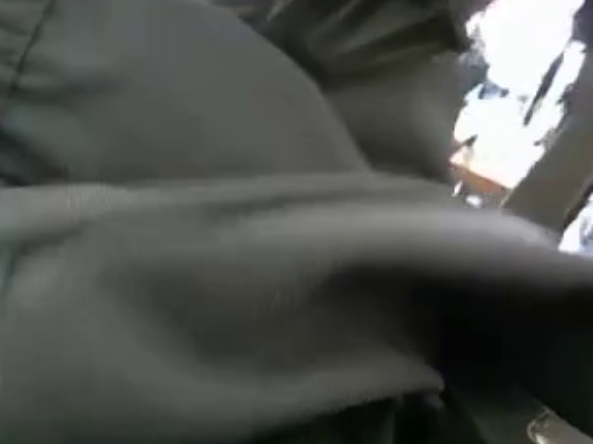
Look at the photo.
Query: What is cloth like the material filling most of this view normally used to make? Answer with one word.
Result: Clothing
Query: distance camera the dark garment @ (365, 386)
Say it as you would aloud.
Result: Seven centimetres
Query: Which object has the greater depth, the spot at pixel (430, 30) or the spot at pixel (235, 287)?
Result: The spot at pixel (430, 30)
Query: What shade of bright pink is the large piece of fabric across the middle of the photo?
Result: It isn't pink; it's a dull grey.
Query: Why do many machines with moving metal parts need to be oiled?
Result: Oil reduces friction between the parts, so they wear less and run cooler.
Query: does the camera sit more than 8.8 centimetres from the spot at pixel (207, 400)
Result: Nope
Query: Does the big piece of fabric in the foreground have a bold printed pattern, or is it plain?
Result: It looks plain, with only soft folds and shadows across it.
